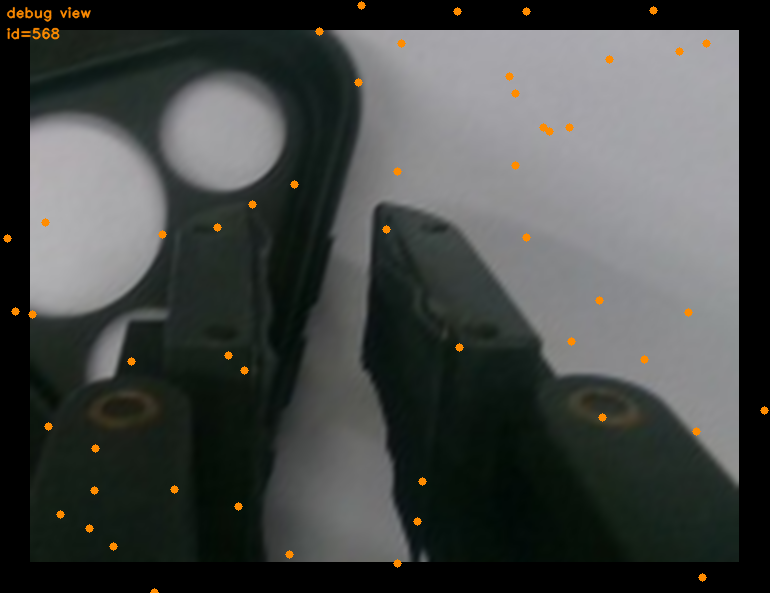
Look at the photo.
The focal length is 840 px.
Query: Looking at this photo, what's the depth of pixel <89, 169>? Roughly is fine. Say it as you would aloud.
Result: four inches
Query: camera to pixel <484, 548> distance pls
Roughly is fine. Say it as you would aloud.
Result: three inches
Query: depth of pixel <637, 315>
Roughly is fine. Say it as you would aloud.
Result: five inches
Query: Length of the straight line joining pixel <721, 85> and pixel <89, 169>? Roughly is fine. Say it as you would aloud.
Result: four inches
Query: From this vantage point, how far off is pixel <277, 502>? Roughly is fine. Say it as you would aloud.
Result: five inches
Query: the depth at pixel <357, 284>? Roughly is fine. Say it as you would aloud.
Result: five inches
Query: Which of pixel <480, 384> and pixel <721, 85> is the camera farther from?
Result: pixel <721, 85>
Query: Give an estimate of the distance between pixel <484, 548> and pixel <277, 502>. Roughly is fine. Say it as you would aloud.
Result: two inches
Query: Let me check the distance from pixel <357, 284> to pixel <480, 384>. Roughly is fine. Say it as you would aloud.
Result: two inches
